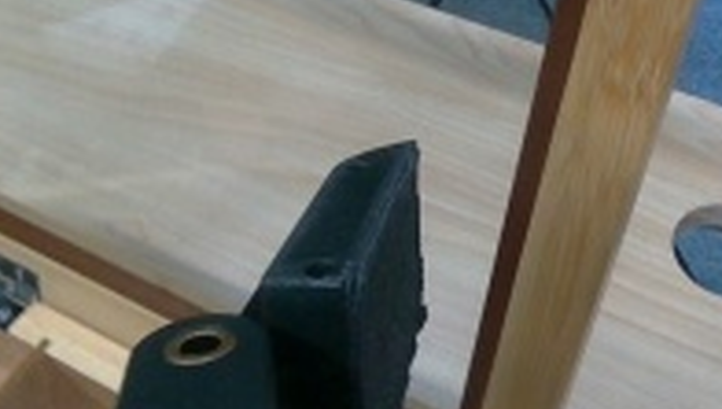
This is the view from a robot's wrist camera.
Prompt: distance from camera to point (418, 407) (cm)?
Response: 21.4 cm

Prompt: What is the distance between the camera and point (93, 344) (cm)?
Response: 25.8 cm

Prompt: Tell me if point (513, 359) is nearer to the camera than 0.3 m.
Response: yes

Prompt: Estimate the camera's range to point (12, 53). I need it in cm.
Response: 25.9 cm

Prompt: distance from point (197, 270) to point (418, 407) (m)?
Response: 0.076 m

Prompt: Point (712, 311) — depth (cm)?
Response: 31.6 cm

